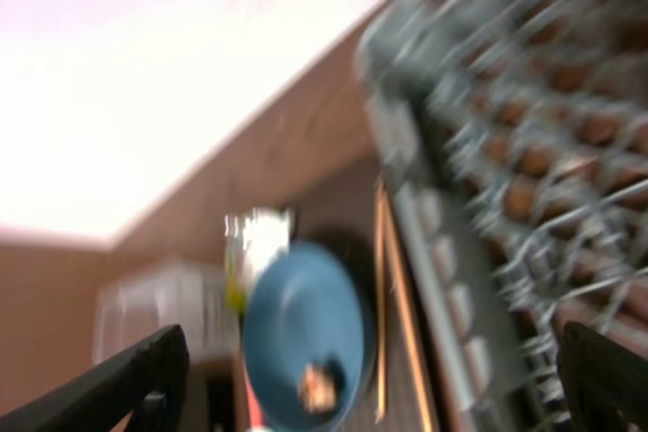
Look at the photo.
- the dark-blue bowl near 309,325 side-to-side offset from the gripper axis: Left by 85 mm.
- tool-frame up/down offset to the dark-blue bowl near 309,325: Down by 255 mm.
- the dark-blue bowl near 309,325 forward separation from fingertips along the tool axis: 309 mm.
